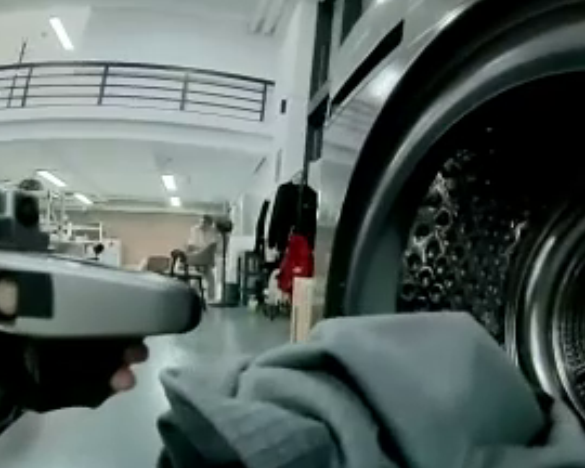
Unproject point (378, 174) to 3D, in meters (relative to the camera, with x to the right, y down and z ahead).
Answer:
(0.083, -0.060, 0.323)

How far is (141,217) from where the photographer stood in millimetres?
6095

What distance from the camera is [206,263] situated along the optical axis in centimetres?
351.2

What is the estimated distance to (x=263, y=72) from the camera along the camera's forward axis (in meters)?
5.640

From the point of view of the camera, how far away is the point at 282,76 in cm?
502.4

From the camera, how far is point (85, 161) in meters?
5.181

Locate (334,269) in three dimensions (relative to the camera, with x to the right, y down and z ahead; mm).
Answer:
(49, 40, 377)

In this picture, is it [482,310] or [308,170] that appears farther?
[308,170]

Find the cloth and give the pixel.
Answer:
(347, 412)

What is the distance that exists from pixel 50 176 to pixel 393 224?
6.698 m

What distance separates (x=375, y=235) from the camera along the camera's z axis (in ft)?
1.066

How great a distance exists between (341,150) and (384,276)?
151mm

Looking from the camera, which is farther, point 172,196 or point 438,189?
point 172,196

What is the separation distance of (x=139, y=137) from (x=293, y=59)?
246.9cm

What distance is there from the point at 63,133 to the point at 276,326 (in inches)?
173.49

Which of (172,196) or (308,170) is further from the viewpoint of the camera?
(172,196)

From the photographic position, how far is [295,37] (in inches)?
185.63

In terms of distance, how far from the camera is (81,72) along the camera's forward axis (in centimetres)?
473.8
